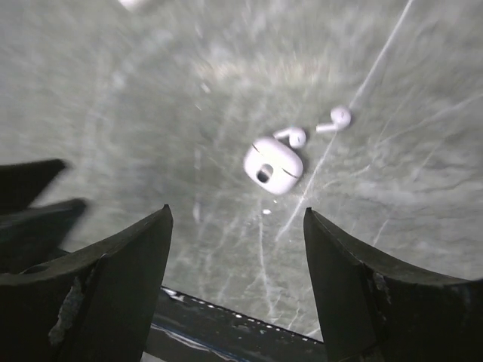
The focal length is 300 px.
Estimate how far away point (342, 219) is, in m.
0.28
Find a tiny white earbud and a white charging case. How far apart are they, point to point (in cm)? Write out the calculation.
Tiny white earbud: at (341, 117), depth ~ 25.0 cm
White charging case: at (272, 164), depth ~ 27.0 cm
Difference across the image ~ 6.8 cm
Depth difference = 27.0 - 25.0 = 2.0 cm
Straight-line distance = sqrt(difference across the image**2 + depth difference**2) = sqrt(6.8**2 + 2.0**2) = 7.1 cm
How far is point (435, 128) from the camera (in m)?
0.23
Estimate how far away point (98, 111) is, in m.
0.38
